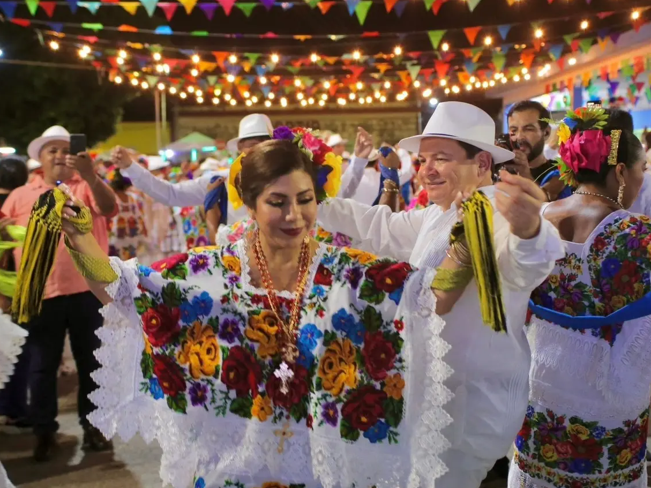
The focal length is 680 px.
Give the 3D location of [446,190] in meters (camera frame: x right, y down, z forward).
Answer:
(0.48, -0.21, 2.69)

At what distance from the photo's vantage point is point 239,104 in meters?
29.1

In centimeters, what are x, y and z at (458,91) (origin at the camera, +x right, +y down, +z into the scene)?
(388, -446, 2005)

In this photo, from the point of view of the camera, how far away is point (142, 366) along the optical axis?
231 cm

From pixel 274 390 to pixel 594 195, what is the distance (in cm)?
145

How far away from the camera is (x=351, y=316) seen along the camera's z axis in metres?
2.16

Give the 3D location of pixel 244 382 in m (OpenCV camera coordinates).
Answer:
(-0.27, 0.46, 2.24)

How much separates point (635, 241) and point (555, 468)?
0.95 metres

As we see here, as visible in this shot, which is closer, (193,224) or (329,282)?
(329,282)

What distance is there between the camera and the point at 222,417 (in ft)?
7.35

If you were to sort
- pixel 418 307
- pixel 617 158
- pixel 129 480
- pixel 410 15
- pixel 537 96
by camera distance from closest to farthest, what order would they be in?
pixel 418 307, pixel 617 158, pixel 129 480, pixel 410 15, pixel 537 96

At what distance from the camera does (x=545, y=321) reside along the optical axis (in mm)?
2742

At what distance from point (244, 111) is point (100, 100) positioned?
7.54 metres

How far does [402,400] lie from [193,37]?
19.6 meters

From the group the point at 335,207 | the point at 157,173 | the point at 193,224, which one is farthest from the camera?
the point at 157,173

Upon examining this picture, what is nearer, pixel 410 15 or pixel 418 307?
pixel 418 307

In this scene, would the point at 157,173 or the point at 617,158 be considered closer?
the point at 617,158

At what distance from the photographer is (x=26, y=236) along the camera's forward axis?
2134mm

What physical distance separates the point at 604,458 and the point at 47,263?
2158mm

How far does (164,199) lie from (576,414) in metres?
3.72

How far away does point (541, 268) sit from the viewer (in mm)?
1924

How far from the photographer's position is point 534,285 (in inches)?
80.0

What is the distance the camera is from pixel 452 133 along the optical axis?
2674 mm
